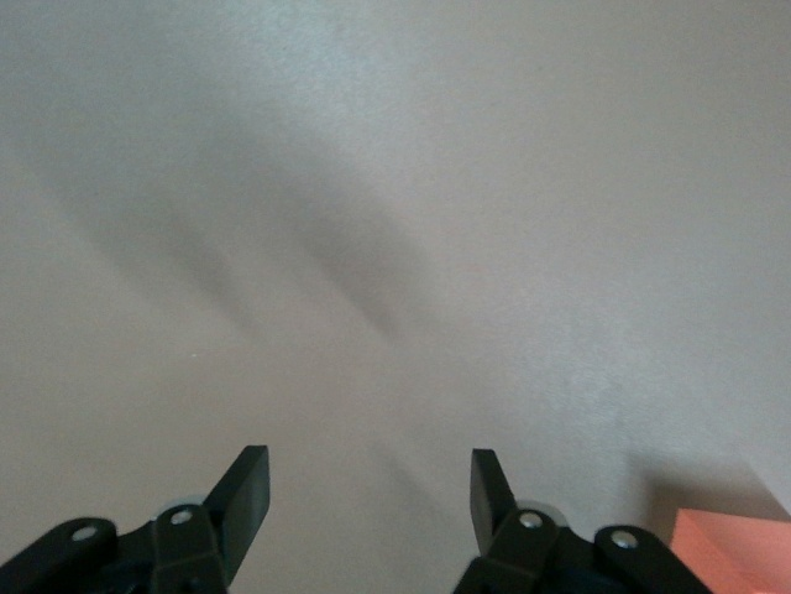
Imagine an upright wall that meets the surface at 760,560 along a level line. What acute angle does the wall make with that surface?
78 deg

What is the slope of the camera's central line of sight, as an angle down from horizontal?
81 deg

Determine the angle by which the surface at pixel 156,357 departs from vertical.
90 deg

